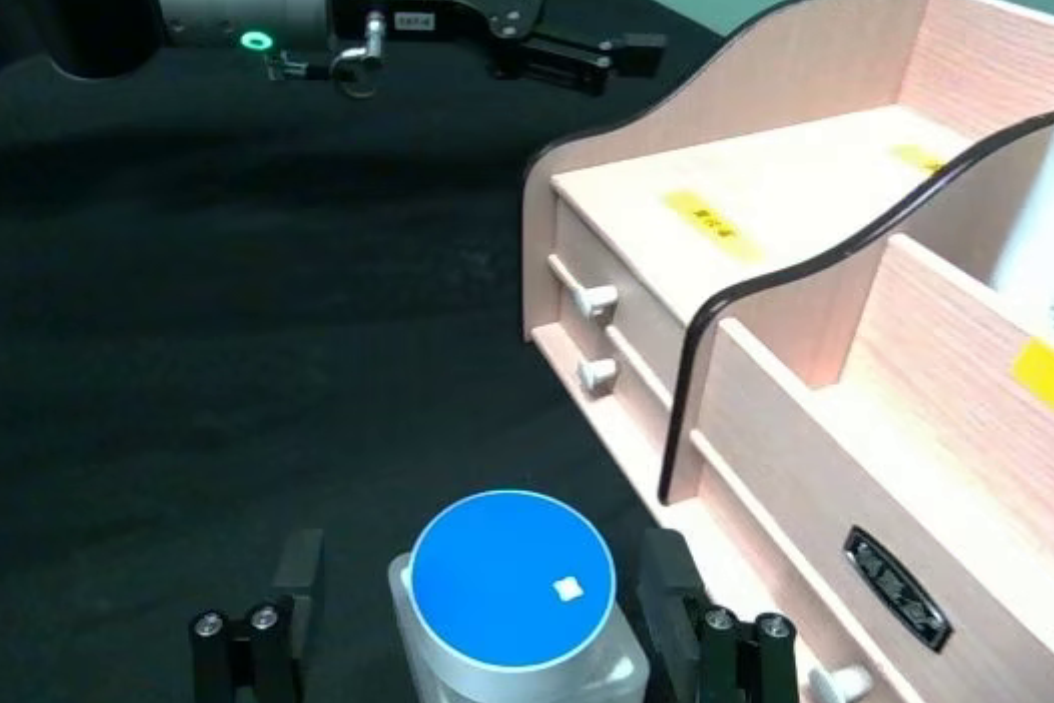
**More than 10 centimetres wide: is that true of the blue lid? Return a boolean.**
false

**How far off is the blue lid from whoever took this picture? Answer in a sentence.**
It's 20.2 centimetres away.

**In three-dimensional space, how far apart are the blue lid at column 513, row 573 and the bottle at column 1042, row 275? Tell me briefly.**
approx 15.3 centimetres

